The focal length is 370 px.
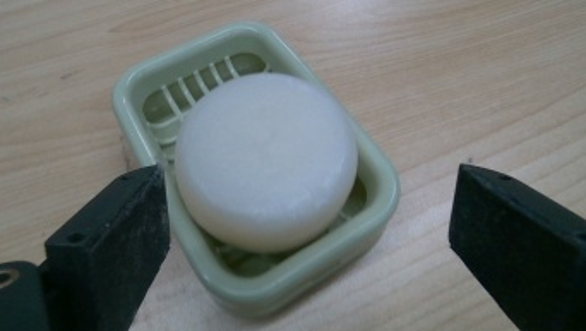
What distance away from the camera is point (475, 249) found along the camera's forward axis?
0.300ft

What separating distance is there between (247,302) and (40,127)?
0.496 feet

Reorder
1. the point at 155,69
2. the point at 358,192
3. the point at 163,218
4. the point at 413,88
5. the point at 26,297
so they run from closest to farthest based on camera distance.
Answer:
the point at 26,297, the point at 163,218, the point at 358,192, the point at 155,69, the point at 413,88

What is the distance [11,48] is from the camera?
21.4cm

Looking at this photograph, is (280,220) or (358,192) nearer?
(280,220)

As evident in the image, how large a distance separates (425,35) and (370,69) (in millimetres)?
45

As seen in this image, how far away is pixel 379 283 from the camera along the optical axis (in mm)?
159

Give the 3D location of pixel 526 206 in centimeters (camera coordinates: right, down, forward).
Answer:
(4.7, 0.8, 7.7)

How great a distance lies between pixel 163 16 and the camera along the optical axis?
23.0 cm

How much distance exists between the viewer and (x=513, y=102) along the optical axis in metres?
0.206

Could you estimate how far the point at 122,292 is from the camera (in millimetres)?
73

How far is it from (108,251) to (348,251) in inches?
3.55

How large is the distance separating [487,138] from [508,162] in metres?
0.015

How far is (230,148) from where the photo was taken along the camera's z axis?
0.424 feet

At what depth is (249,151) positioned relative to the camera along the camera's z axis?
5.07 inches

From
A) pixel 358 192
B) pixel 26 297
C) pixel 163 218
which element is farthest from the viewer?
pixel 358 192

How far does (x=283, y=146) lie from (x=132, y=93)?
81 millimetres

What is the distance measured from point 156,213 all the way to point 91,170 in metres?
0.112

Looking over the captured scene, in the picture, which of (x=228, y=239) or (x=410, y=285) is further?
(x=410, y=285)

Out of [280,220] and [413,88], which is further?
[413,88]

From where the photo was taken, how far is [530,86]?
21.2 cm

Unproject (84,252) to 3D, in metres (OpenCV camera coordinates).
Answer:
(-0.036, 0.015, 0.062)

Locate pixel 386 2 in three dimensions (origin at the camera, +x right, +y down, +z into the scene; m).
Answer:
(0.059, -0.104, 0.241)
